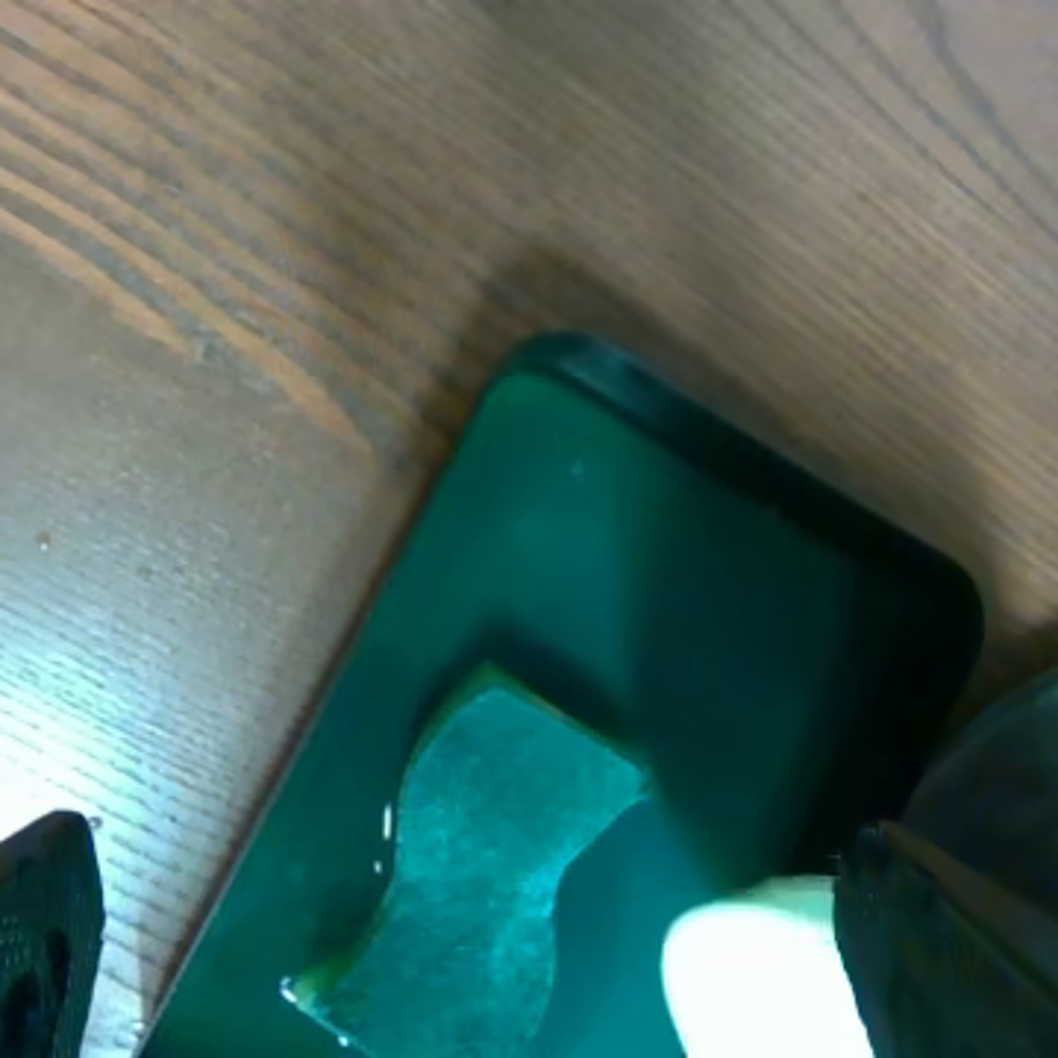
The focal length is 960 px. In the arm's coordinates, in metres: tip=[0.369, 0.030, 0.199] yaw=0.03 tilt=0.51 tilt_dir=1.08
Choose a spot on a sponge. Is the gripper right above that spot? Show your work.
Sponge: at (480, 833)
Where the gripper would land: (288, 621)
Error right in the picture ≈ 0.054 m
Error up in the picture ≈ -0.062 m
Picture right, in the arm's axes = (cos(yaw), sin(yaw)) = (cos(0.03), sin(0.03)) = (1.000, 0.030)
Picture up, in the arm's axes = (-sin(yaw), cos(yaw)) = (-0.030, 1.000)
Move = error right × picture right + error up × picture up = 0.054 × (1.000, 0.030) + (-0.062) × (-0.030, 1.000) = (0.056, -0.060) m
Target = tip + move = (0.369, 0.030) + (0.056, -0.060) = (0.425, -0.030) m
Length of the move = √(0.056² + (-0.060)²) = 0.082 m
Lined up (within 0.02 m)? 0.082 ≥ 0.02, so no
